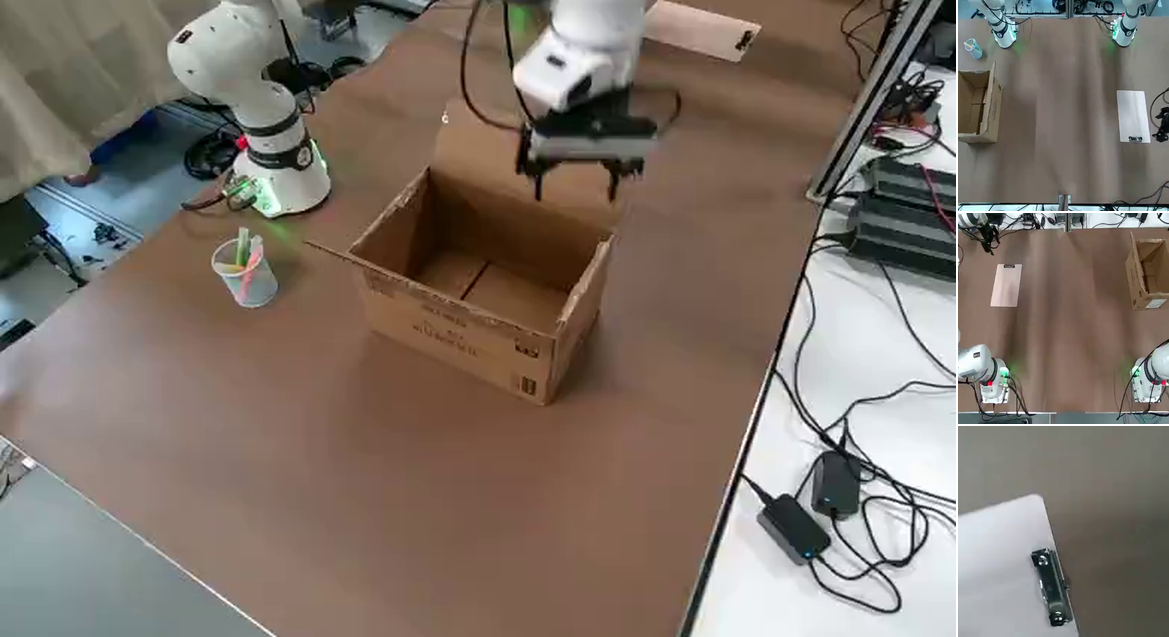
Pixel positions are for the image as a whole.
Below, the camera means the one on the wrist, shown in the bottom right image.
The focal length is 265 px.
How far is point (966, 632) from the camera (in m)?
0.342
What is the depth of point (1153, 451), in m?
0.274
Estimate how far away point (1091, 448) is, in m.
0.276
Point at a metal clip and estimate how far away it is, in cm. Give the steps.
Location: (1051, 586)
Endpoints: (1043, 549), (1064, 624)
Apparent size = √((1064 - 1043)² + (624 - 549)²) = 78 px
Actual size ≈ 9.6 cm
Distance = focal length × actual size / apparent size = 265 × 9.6 / 78 = 32.6 cm
